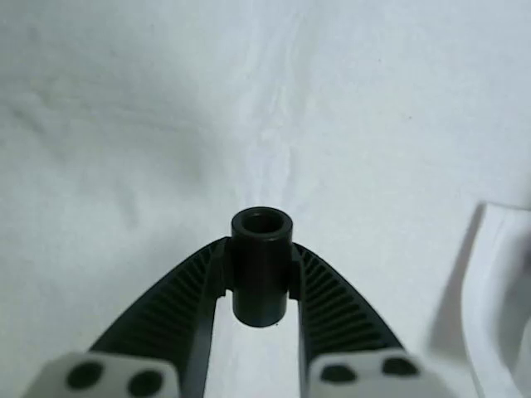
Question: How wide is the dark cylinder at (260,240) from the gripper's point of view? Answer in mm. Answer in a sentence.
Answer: In reality, the dark cylinder at (260,240) is 19 mm wide.

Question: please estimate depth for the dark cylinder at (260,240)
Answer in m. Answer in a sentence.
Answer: The dark cylinder at (260,240) has a depth from the camera of 0.117 m.

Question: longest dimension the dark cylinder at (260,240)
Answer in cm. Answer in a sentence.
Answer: From one end to the other, the dark cylinder at (260,240) is roughly 4.2 cm.

